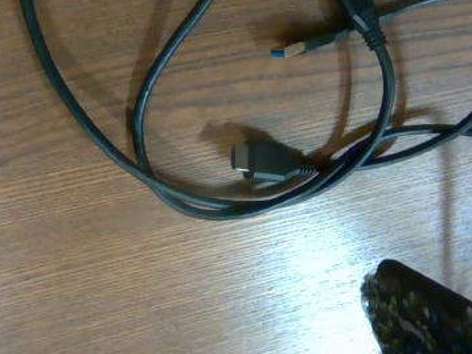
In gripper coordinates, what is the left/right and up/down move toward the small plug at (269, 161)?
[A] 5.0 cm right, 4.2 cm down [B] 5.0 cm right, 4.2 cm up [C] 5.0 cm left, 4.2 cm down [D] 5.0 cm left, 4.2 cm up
A
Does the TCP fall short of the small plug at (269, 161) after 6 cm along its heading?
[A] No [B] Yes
B
